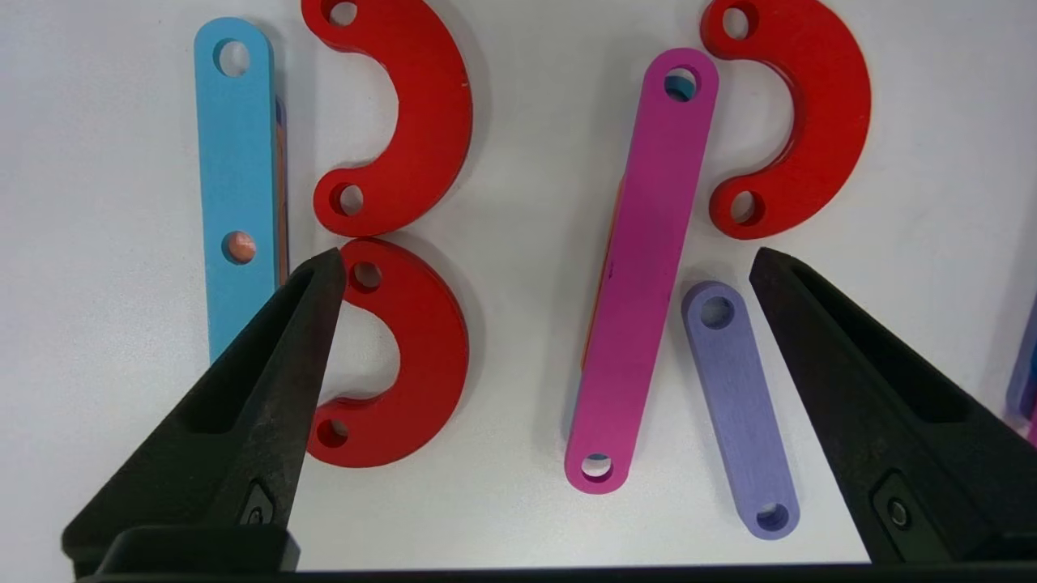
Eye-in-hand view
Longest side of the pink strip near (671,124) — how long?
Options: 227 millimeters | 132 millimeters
132 millimeters
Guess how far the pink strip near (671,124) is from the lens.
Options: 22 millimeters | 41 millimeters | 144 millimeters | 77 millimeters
144 millimeters
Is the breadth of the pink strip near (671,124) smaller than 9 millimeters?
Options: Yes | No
No
